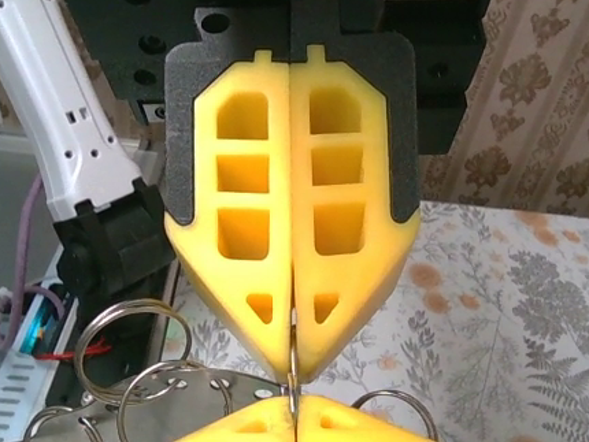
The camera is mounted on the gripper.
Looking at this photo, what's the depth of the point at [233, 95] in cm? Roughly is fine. 11
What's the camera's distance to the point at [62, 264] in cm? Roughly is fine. 42
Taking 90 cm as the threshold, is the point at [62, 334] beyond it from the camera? No
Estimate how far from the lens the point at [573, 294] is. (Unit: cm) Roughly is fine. 62
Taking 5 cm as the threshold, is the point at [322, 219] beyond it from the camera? Yes
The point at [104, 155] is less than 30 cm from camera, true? No
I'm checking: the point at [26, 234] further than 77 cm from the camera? No
